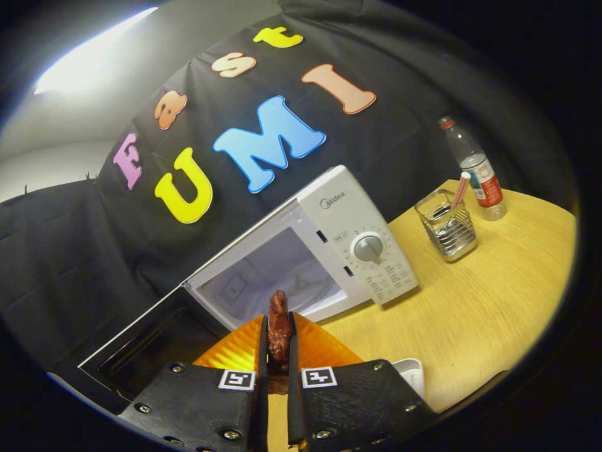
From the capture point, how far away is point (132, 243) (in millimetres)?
864

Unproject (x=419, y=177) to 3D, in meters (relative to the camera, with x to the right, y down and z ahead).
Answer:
(0.414, -0.194, 0.609)

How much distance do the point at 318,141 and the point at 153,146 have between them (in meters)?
0.80

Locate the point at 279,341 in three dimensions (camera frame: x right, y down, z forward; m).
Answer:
(-0.010, 0.069, 0.091)

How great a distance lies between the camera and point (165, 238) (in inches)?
33.04

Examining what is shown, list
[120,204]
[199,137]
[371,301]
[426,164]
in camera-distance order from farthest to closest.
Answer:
[120,204] > [199,137] > [426,164] > [371,301]

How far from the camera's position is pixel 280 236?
0.27m

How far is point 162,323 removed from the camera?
24.6 centimetres

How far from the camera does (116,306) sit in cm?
63.6

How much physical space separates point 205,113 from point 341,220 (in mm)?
829

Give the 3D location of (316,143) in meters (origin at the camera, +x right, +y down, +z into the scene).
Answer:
(0.061, -0.323, 0.651)

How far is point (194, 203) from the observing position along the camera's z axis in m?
0.78

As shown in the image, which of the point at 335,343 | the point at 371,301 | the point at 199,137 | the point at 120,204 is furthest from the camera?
the point at 120,204

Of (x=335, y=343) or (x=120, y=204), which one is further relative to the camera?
(x=120, y=204)

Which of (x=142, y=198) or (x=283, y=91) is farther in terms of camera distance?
(x=142, y=198)

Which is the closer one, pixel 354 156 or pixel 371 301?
pixel 371 301

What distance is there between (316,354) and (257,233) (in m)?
0.21

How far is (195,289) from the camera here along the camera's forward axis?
331 millimetres

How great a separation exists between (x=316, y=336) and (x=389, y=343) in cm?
19.5

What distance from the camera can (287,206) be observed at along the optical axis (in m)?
0.26

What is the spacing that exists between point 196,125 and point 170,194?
1.241ft

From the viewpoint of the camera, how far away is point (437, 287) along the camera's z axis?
0.825 feet

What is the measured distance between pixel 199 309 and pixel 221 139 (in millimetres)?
694
